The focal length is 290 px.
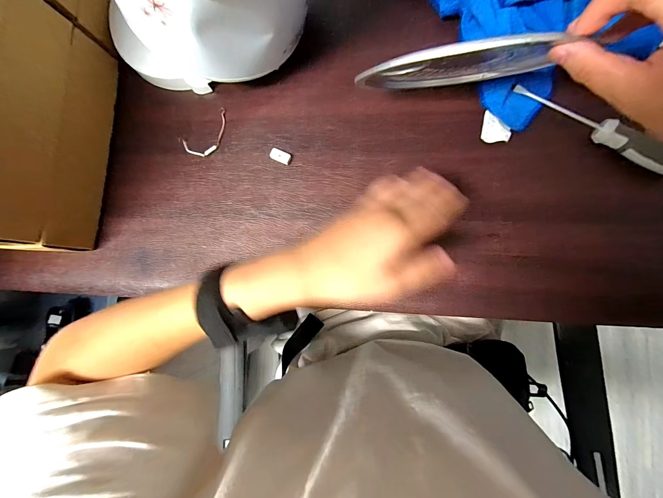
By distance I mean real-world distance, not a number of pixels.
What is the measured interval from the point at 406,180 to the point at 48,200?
15.78 inches

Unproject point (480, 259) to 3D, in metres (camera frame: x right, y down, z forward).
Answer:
(0.166, 0.012, 0.319)

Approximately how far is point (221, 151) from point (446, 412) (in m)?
0.390

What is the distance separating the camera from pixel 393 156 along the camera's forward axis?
0.342 metres

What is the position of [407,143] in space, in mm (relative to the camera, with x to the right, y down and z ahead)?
(90, -126, 341)

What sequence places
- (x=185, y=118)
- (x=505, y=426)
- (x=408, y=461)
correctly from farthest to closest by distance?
(x=185, y=118) → (x=505, y=426) → (x=408, y=461)

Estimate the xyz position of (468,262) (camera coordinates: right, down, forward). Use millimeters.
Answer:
(153, 15, 319)

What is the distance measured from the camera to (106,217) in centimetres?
39.3

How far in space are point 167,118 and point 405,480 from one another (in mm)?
475

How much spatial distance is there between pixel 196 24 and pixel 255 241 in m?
0.215

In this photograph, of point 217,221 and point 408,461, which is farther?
point 217,221

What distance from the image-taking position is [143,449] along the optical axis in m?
0.211

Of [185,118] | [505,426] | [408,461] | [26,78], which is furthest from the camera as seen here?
[185,118]

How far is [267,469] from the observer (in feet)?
0.710

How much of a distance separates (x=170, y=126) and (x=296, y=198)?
0.206m

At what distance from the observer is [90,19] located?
376 mm

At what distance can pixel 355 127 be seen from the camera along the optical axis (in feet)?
1.137

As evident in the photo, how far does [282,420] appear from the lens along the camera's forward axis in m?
0.266

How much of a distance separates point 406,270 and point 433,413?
143 millimetres

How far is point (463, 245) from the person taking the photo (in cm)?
32.1

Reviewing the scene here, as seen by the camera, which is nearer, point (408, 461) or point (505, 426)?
point (408, 461)

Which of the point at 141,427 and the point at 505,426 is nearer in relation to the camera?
the point at 141,427

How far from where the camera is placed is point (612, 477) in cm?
37.6
